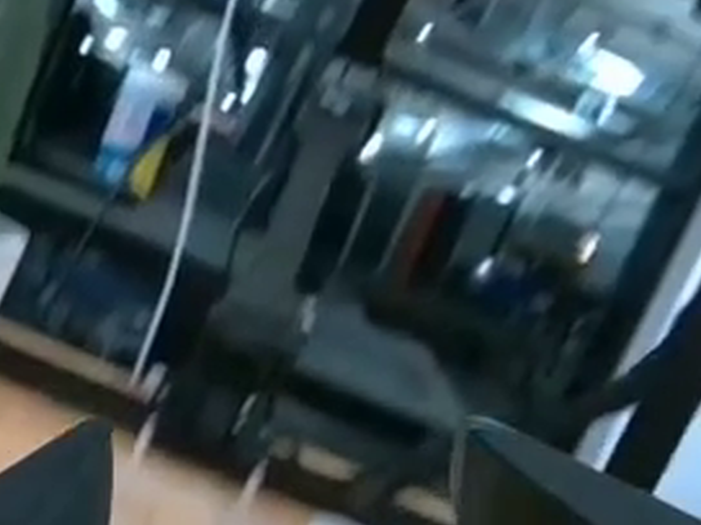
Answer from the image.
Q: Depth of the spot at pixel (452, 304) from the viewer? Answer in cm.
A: 315.6 centimeters
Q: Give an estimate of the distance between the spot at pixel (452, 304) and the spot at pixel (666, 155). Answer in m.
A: 0.852 meters
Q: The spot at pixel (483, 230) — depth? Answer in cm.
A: 312.0 centimeters
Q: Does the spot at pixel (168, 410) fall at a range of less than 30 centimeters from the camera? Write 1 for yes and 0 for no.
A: 0
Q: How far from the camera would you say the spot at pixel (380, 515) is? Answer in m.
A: 0.778 meters
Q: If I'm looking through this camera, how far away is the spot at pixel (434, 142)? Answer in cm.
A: 308.2 centimeters
